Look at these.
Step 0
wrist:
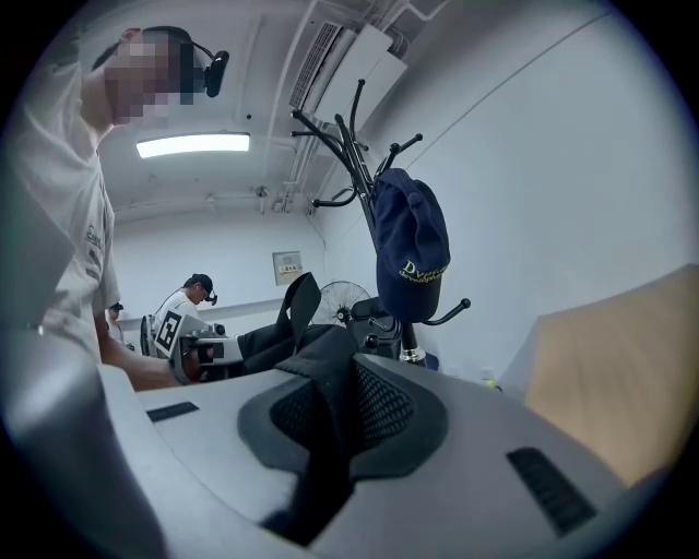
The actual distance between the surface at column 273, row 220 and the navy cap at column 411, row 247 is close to 2.91 m.
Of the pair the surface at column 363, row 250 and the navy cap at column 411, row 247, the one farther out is the surface at column 363, row 250.
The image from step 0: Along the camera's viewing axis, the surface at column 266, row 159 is 1.69 m out.
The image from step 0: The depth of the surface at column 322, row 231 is 2.93 m.
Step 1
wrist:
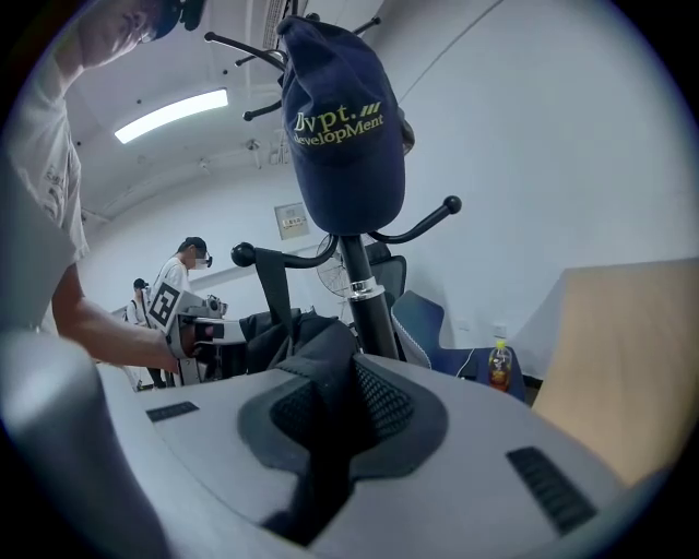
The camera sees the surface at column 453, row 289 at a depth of 1.05 m.
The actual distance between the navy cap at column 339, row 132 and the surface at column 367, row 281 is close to 0.16 m.
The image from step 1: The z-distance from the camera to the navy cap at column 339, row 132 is 0.11 m.
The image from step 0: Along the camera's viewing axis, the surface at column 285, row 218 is 2.73 m out.
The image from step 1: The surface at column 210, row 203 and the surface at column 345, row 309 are 2.68 m apart.
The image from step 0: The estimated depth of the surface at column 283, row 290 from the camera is 2.40 m.
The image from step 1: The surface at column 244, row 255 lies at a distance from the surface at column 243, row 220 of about 2.59 m.
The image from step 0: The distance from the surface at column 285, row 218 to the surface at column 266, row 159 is 1.14 m.
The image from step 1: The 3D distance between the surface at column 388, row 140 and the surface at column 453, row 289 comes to 1.17 m.
